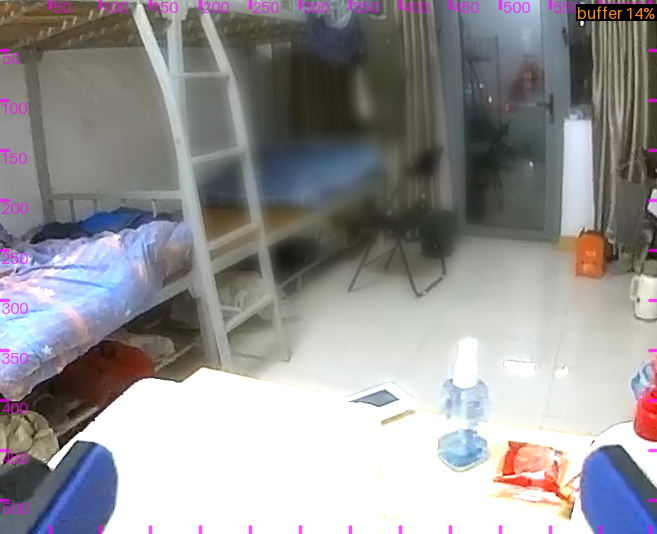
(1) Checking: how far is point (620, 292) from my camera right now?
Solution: 2.77 metres
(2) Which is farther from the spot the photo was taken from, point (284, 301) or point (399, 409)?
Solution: point (284, 301)
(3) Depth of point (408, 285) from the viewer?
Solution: 3.11 metres
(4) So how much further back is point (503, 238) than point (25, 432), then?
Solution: 2.28 metres
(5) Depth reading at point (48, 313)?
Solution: 1.35 metres
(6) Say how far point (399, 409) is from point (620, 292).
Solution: 2.66 metres
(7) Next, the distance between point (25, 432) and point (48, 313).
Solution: 0.51 metres
